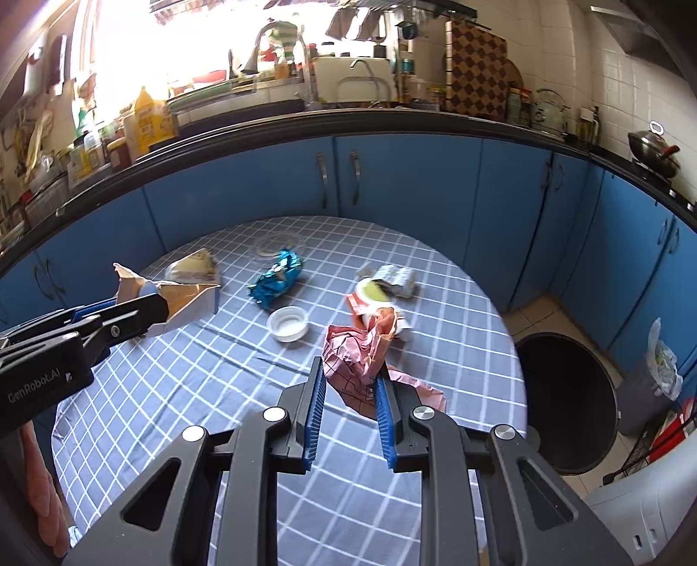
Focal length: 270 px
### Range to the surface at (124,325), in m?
0.093 m

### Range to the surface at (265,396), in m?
0.212 m

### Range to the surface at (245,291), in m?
0.322 m

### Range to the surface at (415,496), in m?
0.143 m

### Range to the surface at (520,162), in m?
0.590 m

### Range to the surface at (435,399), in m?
0.122 m

